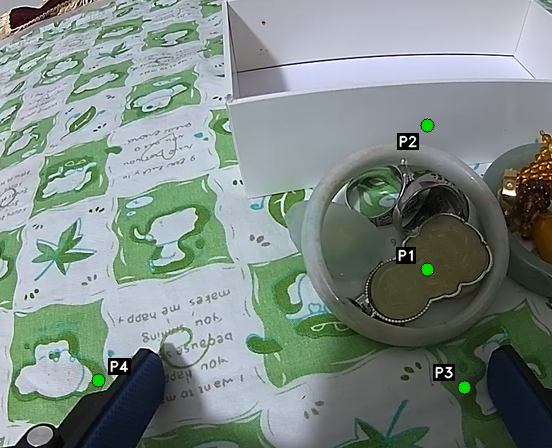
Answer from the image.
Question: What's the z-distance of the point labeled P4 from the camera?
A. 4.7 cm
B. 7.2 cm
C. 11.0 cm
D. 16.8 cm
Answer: C.

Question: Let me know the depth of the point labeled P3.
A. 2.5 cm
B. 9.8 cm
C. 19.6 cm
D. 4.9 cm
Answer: B.

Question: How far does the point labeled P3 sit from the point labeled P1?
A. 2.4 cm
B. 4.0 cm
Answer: B.

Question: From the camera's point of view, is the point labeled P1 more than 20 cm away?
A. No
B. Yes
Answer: A.

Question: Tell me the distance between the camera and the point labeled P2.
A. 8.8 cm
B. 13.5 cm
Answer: B.

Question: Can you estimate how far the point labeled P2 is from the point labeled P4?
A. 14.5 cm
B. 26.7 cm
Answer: A.

